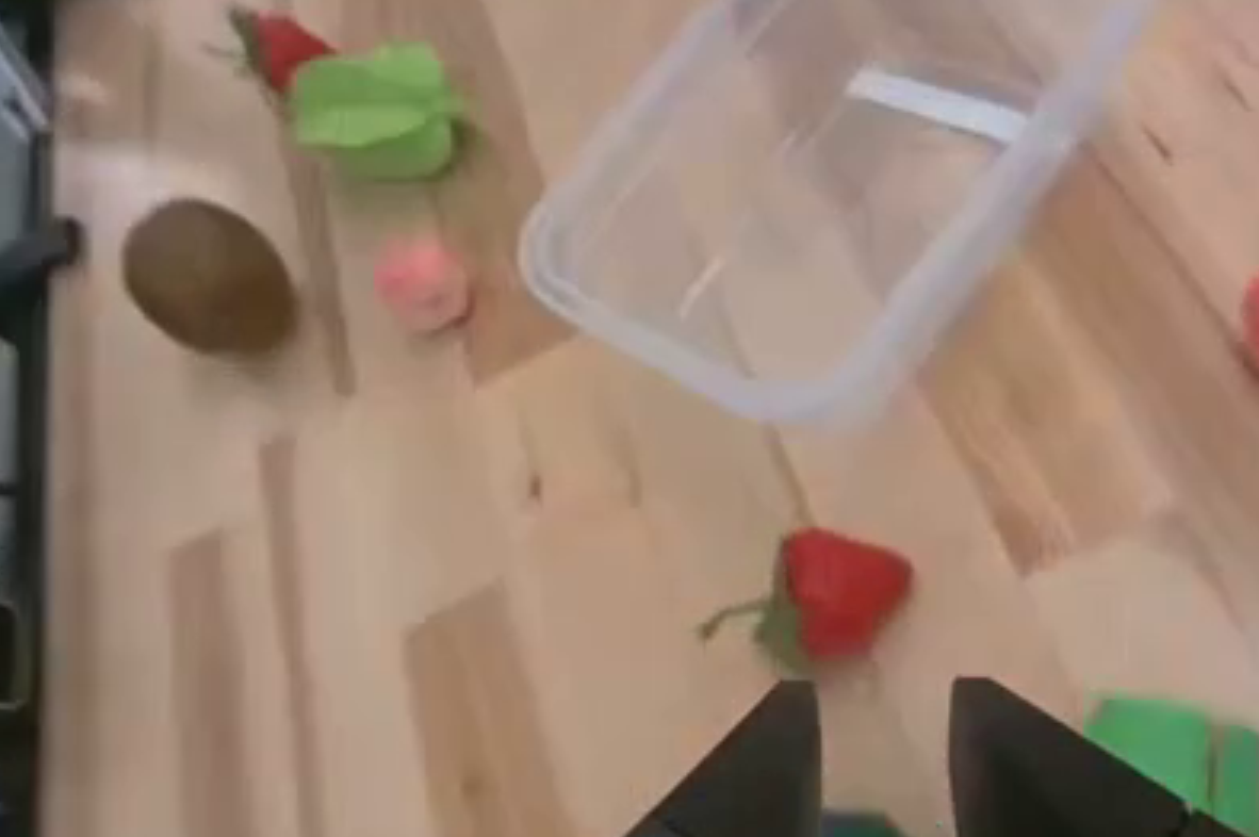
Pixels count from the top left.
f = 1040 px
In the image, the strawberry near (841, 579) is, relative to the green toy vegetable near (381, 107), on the right.
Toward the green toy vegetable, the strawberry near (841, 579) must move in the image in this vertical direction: up.
